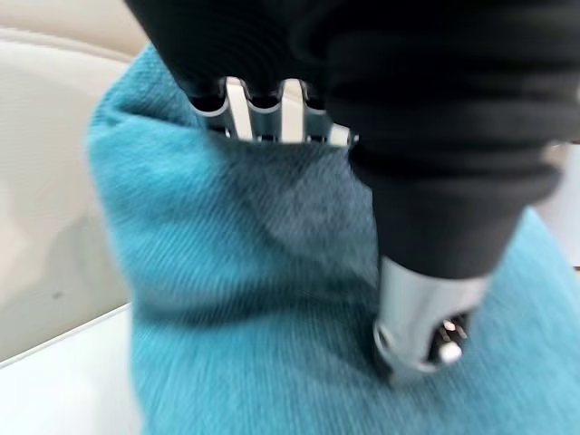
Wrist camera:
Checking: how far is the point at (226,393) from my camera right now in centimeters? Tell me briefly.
9 cm from the camera.
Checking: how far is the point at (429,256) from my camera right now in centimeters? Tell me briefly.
6 cm from the camera.
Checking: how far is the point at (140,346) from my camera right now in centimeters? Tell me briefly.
10 cm from the camera.
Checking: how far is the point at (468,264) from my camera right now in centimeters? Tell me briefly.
6 cm from the camera.
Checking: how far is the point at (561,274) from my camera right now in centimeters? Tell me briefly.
12 cm from the camera.
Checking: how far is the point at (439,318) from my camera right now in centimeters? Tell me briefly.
7 cm from the camera.
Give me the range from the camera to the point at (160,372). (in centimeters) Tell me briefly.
Roughly 10 cm from the viewpoint.
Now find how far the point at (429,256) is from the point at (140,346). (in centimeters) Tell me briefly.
My estimate is 10 cm.
